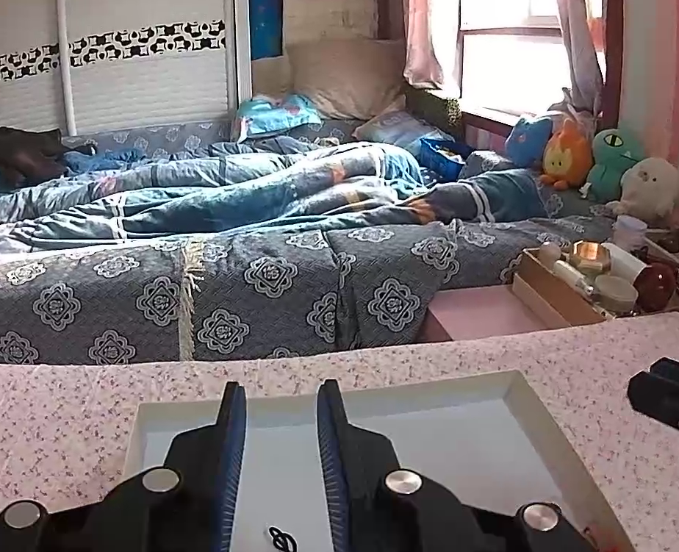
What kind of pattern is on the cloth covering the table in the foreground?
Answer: It has a small floral print on a pink background.
Which is farther away in this picture, the white tray at (538, 405) or the blue patterned cover at (134, 287)? Tell me briefly.
Answer: Probably the blue patterned cover.
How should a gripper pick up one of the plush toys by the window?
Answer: Squeeze its soft body gently.
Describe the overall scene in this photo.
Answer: A black two-jaw gripper is held over a shallow, pale tray on a table. Behind it is a large bed with rumpled bedding and pillows, beside a bright window with curtains. Plush toys and a box of jars and bottles sit on the right.
